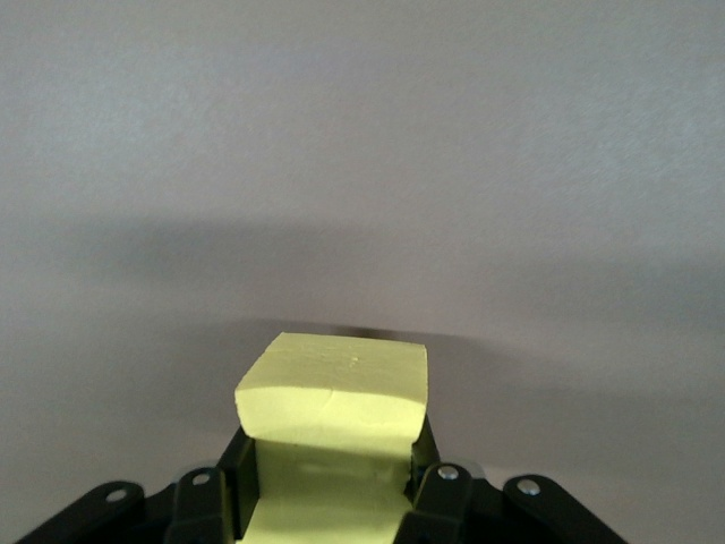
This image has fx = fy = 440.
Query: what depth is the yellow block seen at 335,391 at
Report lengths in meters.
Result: 0.129
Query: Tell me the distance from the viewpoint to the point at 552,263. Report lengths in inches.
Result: 8.2
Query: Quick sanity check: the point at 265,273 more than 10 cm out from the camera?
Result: yes
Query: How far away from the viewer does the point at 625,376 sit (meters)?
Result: 0.215
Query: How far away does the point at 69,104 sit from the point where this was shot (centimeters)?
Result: 22.4
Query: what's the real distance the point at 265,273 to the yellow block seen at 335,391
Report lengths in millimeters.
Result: 112
